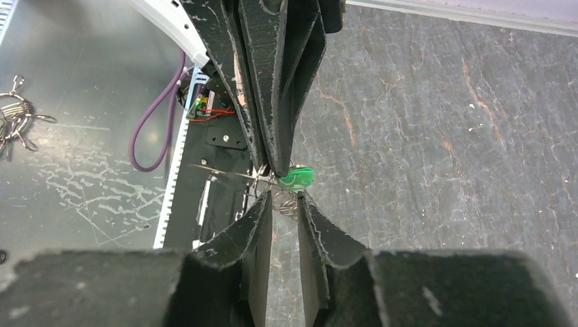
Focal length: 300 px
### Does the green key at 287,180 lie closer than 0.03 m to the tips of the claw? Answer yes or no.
Yes.

